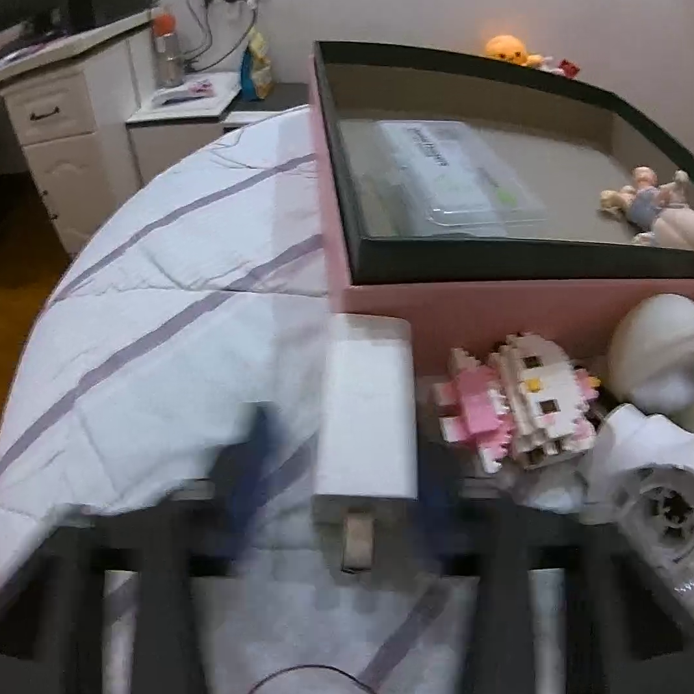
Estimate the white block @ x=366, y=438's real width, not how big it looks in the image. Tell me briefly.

Best guess: 0.021 m.

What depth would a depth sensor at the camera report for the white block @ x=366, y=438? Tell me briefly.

About 0.083 m.

